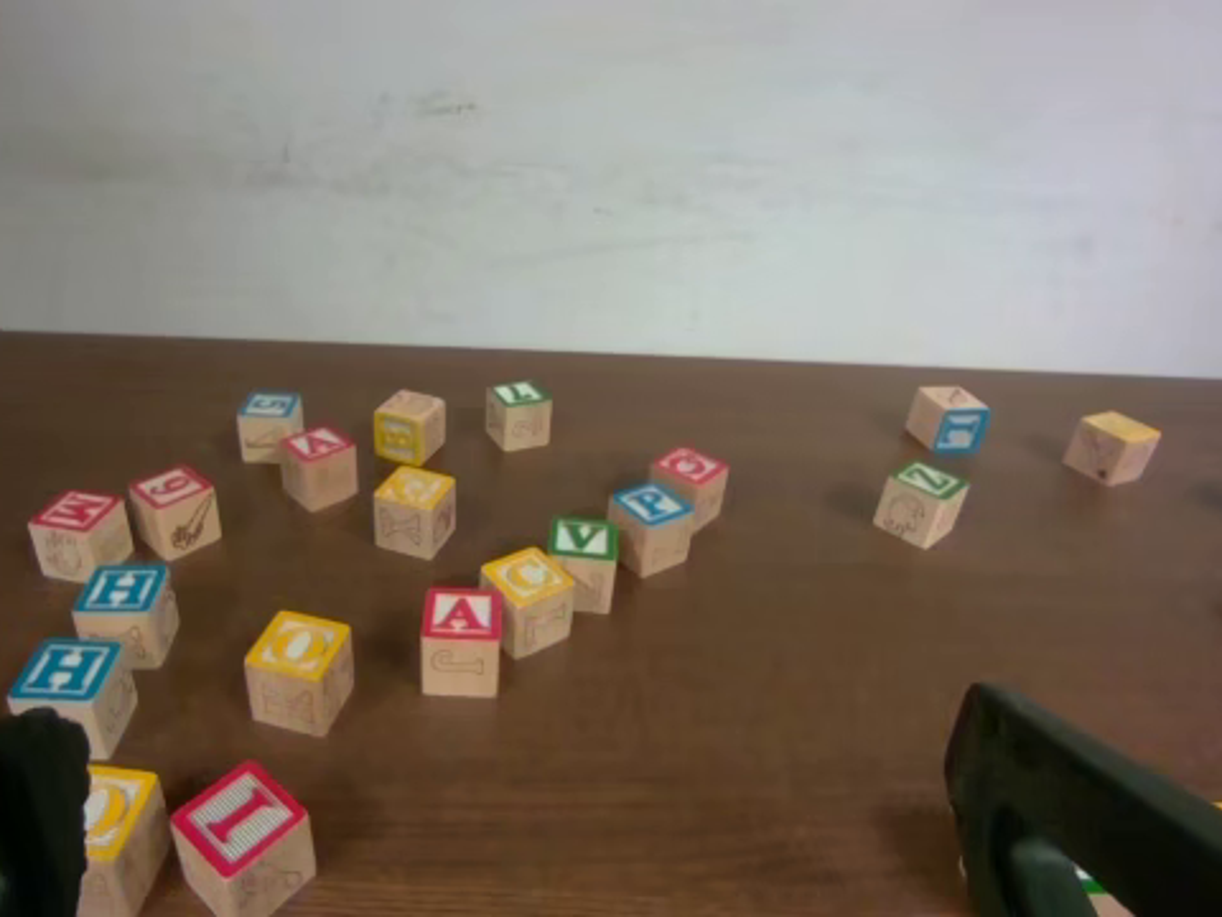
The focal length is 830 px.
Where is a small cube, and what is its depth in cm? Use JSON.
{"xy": [80, 526], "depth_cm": 36.3}
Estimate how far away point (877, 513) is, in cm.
43.8
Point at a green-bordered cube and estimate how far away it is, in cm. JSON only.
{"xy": [925, 495], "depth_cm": 41.3}
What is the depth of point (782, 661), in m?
0.348
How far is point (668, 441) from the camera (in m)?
0.508
